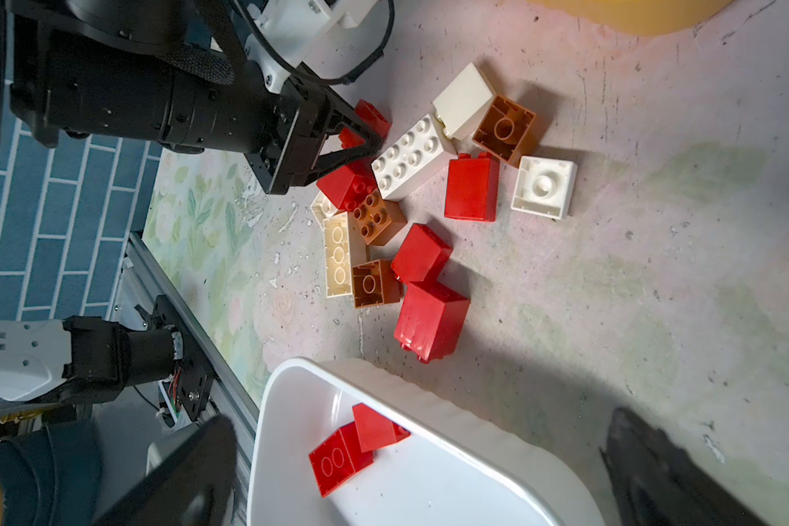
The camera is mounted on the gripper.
If a tool sits on the left side of the red lego near (x=339, y=459) in the camera's view and pushes it sideways, will the red lego near (x=339, y=459) move away from the gripper? no
Suppose the red lego near (x=339, y=459) and the brown lego near (x=504, y=134) trade spots. Would the red lego near (x=339, y=459) then be the one farther left in the image? no
